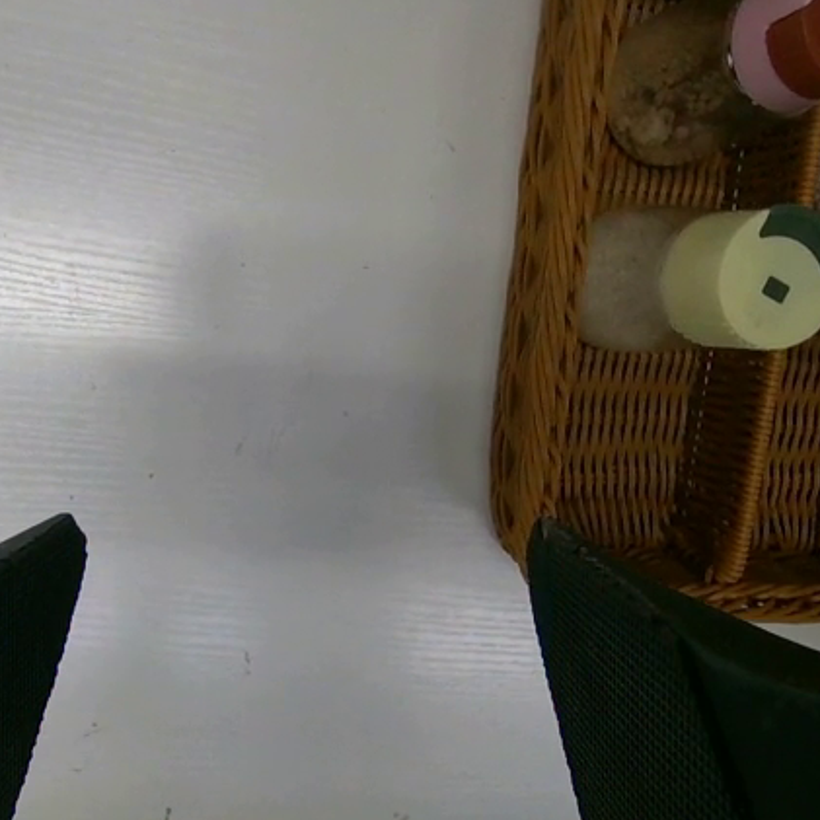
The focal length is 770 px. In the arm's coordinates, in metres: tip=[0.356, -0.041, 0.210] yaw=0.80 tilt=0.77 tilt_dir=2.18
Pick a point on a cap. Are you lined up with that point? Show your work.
Cap: pixel (752, 281)
Where the gripper would land if lowered straight down: (238, 418)
Gap right in the image ≈ 0.159 m
Gap up in the image ≈ 0.056 m
Image right, in the arm's axes = (cos(yaw), sin(yaw)) = (cos(0.80), sin(0.80)) = (0.697, 0.717)
Image up, in the arm's axes = (-sin(yaw), cos(yaw)) = (-0.717, 0.697)
Move = gap right × image right + gap up × image up = 0.159 × (0.697, 0.717) + 0.056 × (-0.717, 0.697) = (0.071, 0.153) m
Goal = tip + move = (0.356, -0.041) + (0.071, 0.153) = (0.427, 0.112) m
Distance to move = √(0.071² + 0.153²) = 0.169 m
Lined up (within 0.02 m)? 0.169 ≥ 0.02, so no
